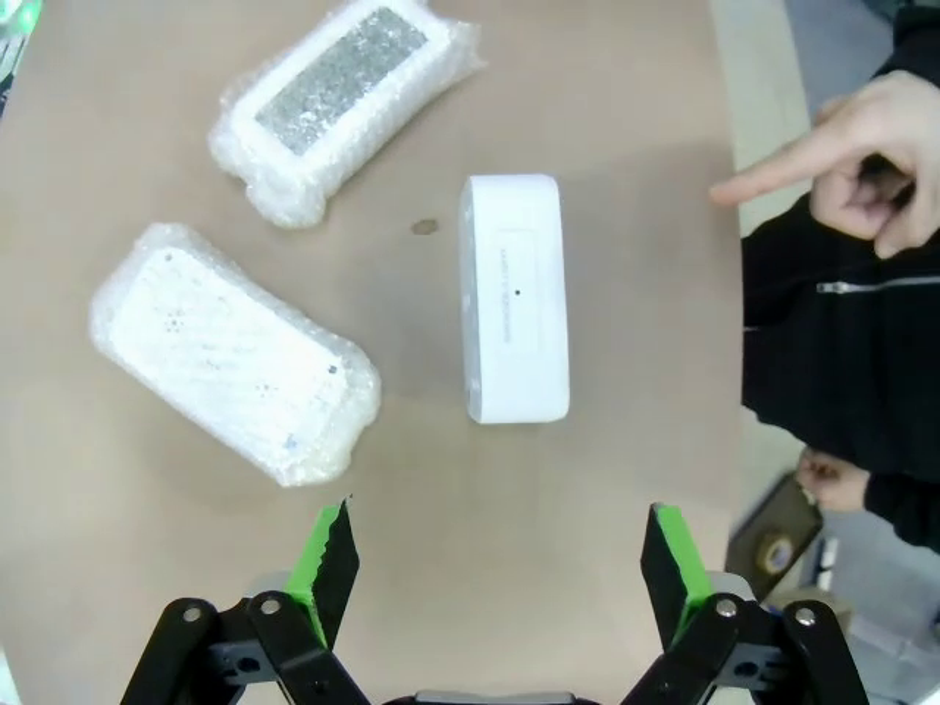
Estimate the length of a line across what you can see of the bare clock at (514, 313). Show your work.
True size ~ 13.0 cm
Endpoints: (510, 175), (518, 422)
Size in the image = sqrt((518 - 510)**2 + (422 - 175)**2) = 247 px
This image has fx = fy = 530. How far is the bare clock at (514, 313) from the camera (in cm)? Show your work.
Depth = focal length * true size / size in the image = 530 * 13.0 / 247 = 27.9 cm
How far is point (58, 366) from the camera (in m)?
0.287
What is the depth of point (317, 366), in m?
0.268
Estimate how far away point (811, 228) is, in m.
0.479
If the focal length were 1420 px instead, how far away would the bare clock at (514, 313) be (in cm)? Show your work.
Depth = focal length * true size / size in the image = 1420 * 13.0 / 247 = 74.7 cm
